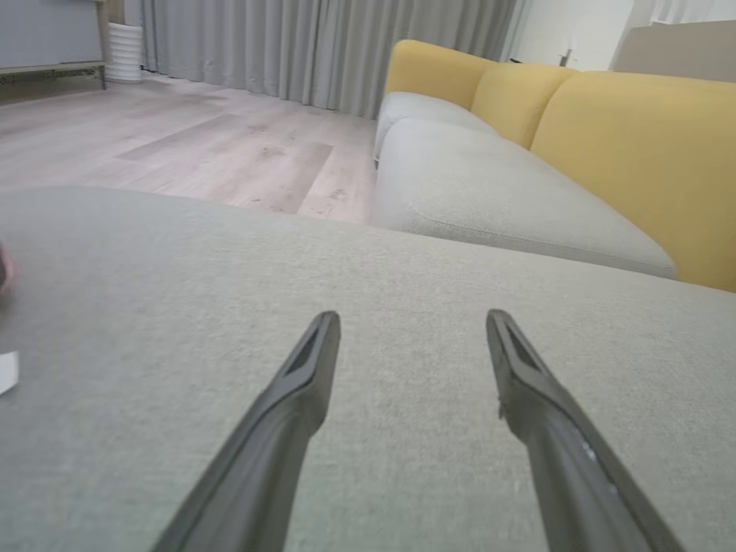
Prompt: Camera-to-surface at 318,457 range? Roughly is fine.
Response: 17 cm

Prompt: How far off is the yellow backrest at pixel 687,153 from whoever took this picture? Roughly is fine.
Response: 73 cm

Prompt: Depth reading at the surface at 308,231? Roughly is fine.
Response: 39 cm

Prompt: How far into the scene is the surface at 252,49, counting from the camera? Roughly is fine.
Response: 332 cm

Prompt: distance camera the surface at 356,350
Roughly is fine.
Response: 23 cm

